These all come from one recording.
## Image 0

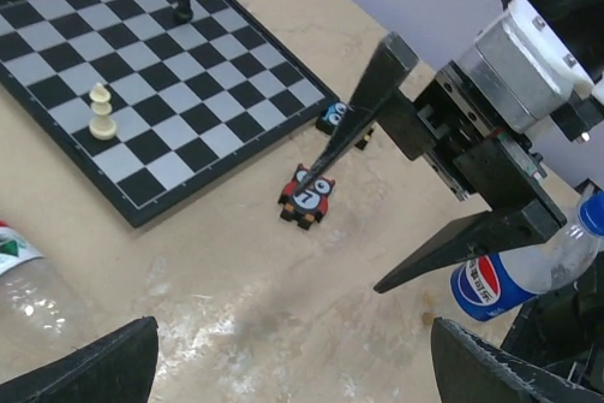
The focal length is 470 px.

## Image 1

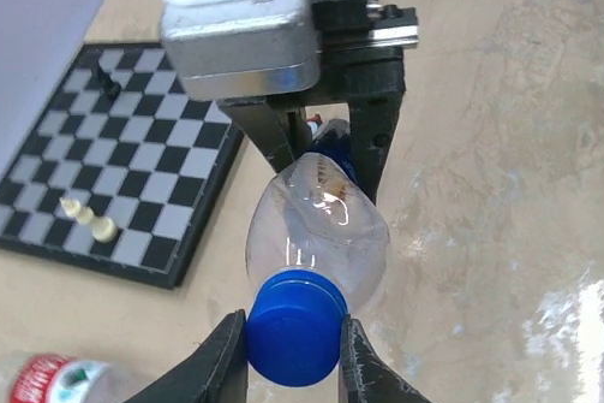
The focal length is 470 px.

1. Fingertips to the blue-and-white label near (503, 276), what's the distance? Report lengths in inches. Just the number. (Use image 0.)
12.3
